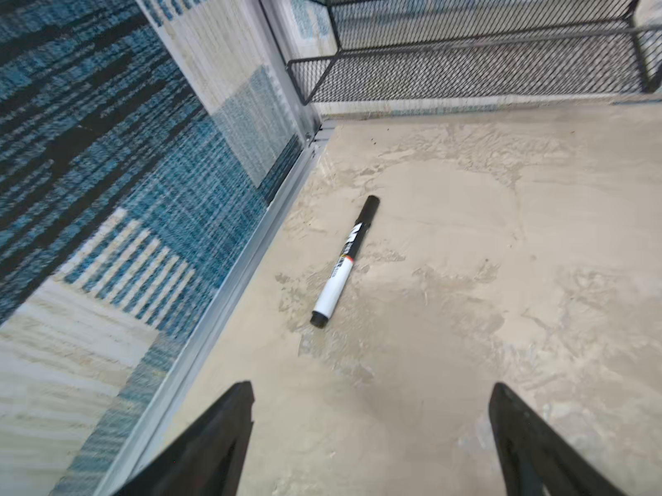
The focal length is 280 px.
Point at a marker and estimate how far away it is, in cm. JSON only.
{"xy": [330, 295], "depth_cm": 24.8}
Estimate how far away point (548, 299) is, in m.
0.217
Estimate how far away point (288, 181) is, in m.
0.457
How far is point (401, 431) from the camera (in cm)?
18.9
